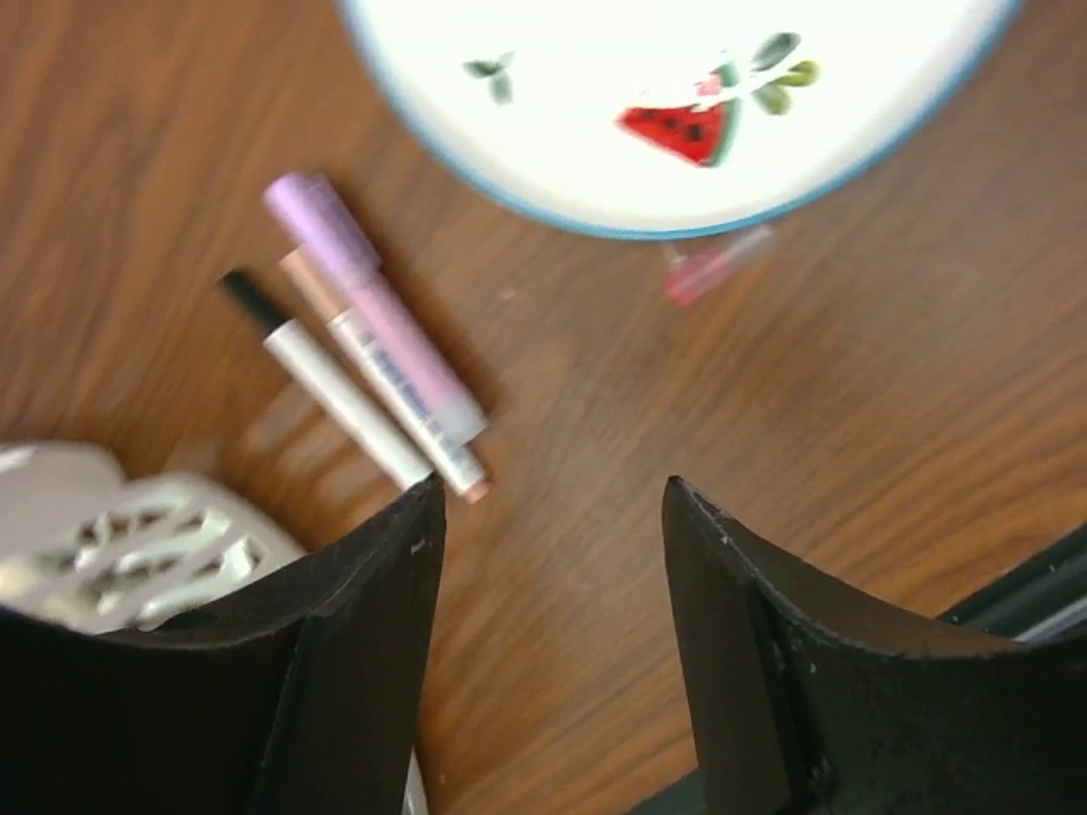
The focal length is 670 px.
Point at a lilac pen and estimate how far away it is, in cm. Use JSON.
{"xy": [303, 202], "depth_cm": 23.8}
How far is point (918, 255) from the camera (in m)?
0.214
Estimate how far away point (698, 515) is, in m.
0.124
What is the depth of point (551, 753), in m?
0.324
